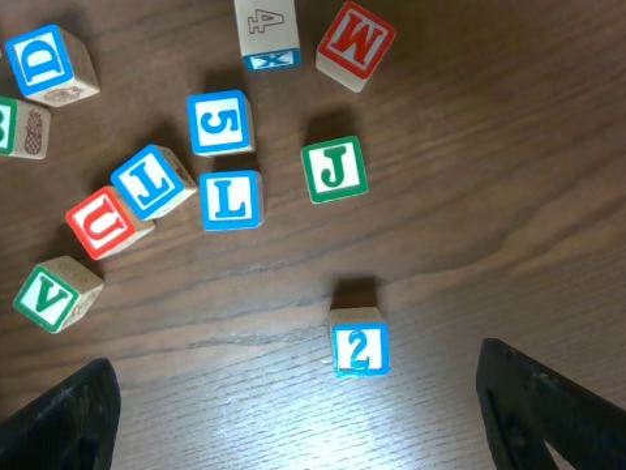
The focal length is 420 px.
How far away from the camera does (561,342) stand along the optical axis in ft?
0.861

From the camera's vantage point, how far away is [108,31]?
9.35 inches

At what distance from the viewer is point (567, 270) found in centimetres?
25.8

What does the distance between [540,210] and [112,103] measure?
0.849 feet

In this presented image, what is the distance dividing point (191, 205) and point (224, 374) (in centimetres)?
10.6

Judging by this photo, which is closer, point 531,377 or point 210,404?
point 531,377

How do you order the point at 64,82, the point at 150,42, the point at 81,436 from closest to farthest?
the point at 81,436, the point at 64,82, the point at 150,42

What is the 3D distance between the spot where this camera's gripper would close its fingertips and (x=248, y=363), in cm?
17.5

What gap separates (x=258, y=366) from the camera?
10.26 inches

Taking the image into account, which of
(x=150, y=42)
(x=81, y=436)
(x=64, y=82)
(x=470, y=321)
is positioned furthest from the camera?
(x=470, y=321)

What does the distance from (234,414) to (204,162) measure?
15.7 centimetres

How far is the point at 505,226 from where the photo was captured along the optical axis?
0.834 feet

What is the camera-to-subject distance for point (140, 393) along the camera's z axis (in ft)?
0.857

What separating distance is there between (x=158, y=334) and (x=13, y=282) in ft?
0.319

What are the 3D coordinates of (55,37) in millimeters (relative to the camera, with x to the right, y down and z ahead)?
(-134, -102, 209)

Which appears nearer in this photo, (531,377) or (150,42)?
(531,377)

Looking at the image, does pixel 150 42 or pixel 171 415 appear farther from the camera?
pixel 171 415

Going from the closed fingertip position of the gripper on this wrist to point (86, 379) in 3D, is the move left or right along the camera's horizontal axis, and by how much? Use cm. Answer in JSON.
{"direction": "left", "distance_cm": 3.9}

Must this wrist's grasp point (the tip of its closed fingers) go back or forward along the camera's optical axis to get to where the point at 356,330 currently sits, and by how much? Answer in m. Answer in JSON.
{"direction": "forward", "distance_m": 0.134}

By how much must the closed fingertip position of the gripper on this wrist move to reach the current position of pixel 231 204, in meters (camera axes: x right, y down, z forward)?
(-0.036, -0.050, 0.125)

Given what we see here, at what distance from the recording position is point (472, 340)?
0.261 metres

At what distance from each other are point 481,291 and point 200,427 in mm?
193

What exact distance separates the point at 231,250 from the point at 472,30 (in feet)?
0.612

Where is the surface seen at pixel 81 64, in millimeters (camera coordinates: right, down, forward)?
(-128, -94, 223)

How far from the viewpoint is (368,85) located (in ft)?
0.801

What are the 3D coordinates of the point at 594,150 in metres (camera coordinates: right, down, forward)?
(0.160, -0.048, 0.251)

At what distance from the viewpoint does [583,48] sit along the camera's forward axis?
0.245 m
